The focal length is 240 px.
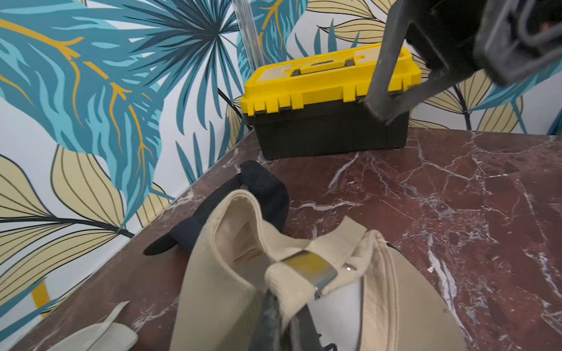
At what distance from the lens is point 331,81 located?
45.7 centimetres

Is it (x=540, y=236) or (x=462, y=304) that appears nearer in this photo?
(x=462, y=304)

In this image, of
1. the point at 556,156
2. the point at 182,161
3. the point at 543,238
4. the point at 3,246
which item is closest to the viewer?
the point at 543,238

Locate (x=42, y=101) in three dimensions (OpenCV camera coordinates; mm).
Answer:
(-383, -113, 386)

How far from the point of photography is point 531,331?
0.255 m

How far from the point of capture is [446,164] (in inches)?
18.07

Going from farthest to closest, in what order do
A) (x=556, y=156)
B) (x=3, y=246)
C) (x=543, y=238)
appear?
(x=556, y=156) > (x=3, y=246) > (x=543, y=238)

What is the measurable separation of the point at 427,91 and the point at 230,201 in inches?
5.33

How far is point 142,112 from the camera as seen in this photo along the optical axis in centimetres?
51.6

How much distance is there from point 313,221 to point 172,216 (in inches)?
12.02

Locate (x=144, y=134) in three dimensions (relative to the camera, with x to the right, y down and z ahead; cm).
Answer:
(-29.7, -8.6, 52.6)

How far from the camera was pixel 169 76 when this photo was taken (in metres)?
0.554

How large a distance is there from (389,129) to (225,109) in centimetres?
45.2

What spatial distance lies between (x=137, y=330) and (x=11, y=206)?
0.871 feet

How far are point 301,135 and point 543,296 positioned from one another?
0.419 meters

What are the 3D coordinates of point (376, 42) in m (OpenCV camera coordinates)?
(0.230, -0.302, 0.562)

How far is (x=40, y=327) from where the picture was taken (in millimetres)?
394

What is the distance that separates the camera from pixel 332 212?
433mm

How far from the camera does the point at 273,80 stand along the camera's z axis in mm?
485

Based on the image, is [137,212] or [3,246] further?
[137,212]

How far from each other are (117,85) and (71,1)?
0.446ft

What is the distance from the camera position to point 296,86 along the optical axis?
18.73 inches

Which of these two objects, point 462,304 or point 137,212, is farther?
point 137,212
